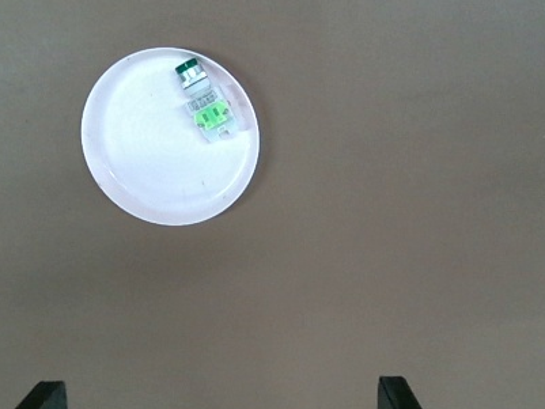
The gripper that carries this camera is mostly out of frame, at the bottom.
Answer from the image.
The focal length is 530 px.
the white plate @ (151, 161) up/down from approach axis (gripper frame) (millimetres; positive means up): 59
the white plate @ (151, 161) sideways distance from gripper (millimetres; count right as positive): -106
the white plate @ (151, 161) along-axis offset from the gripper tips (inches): 16
